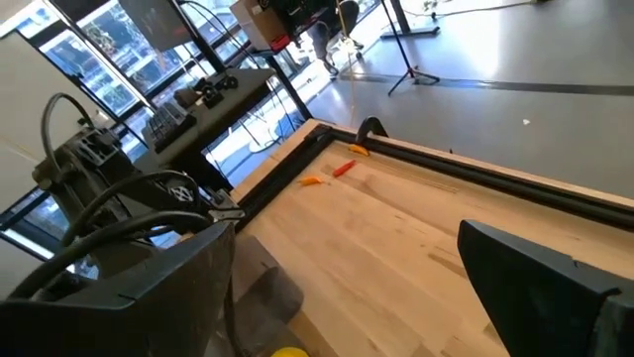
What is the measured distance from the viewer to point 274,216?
2.310 ft

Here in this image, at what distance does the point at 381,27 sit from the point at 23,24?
3.297 m

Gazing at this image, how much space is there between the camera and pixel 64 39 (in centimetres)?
270.7

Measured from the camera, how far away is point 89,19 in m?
2.788

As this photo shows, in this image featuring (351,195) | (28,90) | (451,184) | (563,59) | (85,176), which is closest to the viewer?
(85,176)

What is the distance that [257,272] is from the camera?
59.3 centimetres

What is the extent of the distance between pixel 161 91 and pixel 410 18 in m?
2.746

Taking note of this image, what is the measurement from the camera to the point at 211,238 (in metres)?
0.090

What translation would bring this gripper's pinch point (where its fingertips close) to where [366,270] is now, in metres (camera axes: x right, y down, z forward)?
(0.054, 0.118, 0.378)

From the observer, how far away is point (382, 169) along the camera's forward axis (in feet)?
2.082

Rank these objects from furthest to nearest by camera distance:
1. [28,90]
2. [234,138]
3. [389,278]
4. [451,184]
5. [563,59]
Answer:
[234,138], [28,90], [563,59], [451,184], [389,278]

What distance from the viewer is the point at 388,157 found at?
2.134ft

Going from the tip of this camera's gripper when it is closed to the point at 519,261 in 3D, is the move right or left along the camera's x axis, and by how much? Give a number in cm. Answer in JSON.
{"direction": "right", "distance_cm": 3.8}

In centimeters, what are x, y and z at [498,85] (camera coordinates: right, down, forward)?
(111.8, -59.8, 204.3)

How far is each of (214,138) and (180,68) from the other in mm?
2745

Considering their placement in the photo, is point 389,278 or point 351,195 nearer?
point 389,278

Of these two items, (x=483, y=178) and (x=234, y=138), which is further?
(x=234, y=138)

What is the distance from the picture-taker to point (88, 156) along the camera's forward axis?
360mm

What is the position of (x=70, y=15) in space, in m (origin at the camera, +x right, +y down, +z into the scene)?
(-2.145, -1.392, 2.707)

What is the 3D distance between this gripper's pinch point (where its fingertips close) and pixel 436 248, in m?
0.382

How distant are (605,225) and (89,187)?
56.0 centimetres

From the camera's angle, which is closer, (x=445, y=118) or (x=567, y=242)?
(x=567, y=242)

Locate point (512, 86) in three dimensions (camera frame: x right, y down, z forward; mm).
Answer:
(1160, -569, 1962)

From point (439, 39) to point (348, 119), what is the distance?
115.9cm

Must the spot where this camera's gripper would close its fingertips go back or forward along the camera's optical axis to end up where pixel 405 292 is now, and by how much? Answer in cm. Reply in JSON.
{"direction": "forward", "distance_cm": 32.1}

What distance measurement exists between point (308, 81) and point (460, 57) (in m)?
1.570

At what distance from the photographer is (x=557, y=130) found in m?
1.573
